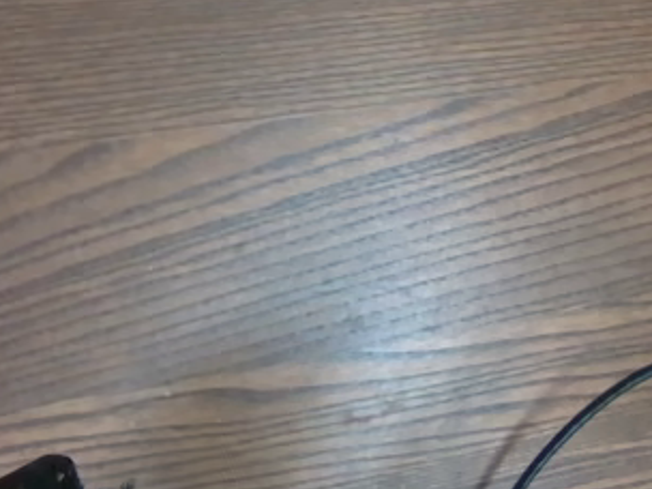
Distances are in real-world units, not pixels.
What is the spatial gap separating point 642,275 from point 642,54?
0.416 feet

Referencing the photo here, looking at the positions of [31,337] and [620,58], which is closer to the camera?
[31,337]

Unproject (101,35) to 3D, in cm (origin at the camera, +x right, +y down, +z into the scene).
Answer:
(-10.9, -10.4, 36.6)

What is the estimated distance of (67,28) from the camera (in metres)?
0.366

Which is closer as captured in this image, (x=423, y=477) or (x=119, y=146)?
(x=423, y=477)

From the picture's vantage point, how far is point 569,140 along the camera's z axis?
0.360 metres

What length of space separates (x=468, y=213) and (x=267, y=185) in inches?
4.01

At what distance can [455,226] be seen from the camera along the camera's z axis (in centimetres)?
35.0

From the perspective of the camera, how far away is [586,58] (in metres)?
0.370

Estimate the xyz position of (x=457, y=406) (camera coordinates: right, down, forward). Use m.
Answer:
(0.065, 0.079, 0.332)

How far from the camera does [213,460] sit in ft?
1.070

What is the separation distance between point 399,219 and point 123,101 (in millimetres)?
147

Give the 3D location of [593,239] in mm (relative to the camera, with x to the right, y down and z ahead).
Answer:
(140, -3, 350)

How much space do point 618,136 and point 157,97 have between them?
0.790 feet

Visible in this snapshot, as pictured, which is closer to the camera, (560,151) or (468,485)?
(468,485)

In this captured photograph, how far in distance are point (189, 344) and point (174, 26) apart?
16.0cm

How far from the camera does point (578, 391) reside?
33.4cm

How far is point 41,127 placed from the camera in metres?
0.356

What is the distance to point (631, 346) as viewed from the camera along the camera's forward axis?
33.9cm

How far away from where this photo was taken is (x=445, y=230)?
34.9 cm

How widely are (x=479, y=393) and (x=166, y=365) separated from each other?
148 mm
